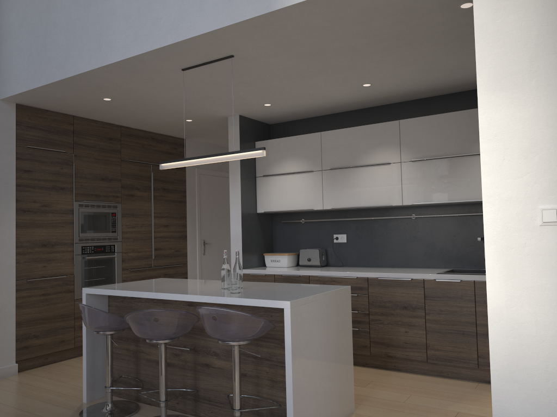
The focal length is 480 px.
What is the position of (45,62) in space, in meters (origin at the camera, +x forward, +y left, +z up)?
(3.99, 1.92, 1.21)

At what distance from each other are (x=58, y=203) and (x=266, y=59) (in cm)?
267

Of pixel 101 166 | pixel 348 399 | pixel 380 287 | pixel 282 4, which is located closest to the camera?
pixel 282 4

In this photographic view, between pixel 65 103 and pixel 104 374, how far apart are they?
2.52 m

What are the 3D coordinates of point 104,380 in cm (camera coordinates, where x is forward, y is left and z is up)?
(372, 134, -133)

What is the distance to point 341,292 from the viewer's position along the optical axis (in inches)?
126

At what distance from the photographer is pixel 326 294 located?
301cm

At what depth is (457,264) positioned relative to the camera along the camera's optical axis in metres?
4.48

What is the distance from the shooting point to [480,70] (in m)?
2.14

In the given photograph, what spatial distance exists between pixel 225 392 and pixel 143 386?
65 cm

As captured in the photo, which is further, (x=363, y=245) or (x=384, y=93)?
(x=363, y=245)

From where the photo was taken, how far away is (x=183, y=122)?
214 inches

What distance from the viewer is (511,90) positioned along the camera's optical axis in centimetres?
207

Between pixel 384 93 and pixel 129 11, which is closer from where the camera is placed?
pixel 129 11

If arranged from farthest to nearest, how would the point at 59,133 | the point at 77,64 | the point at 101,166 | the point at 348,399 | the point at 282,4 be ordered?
the point at 101,166 > the point at 59,133 > the point at 77,64 > the point at 348,399 > the point at 282,4

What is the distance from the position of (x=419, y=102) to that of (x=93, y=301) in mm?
3445

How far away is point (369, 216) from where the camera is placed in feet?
16.3

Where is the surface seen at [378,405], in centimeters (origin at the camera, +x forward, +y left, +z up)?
(337, -70, -138)

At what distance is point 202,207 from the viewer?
6599 millimetres

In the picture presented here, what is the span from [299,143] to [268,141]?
1.28 feet

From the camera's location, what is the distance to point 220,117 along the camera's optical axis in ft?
17.3

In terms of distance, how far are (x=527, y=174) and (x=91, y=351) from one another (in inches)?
125

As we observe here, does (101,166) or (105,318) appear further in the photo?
(101,166)
